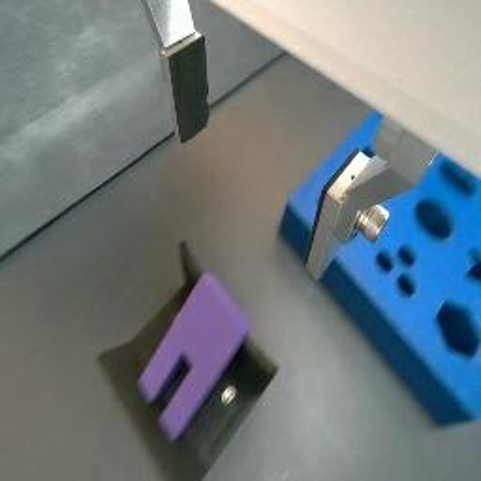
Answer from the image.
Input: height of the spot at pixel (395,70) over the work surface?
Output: It's 27.3 centimeters up.
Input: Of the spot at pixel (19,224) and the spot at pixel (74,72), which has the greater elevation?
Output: The spot at pixel (74,72) is higher.
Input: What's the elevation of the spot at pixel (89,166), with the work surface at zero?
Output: Its height is 2.2 centimeters.
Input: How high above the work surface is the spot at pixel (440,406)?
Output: Its height is 2.5 centimeters.
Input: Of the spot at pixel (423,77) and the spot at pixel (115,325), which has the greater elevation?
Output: It's the spot at pixel (423,77).
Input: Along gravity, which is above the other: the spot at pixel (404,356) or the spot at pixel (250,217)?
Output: The spot at pixel (404,356) is higher.
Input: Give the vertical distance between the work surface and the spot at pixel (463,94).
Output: Its height is 27.6 centimeters.
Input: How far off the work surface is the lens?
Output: The camera is at 31.0 centimeters.
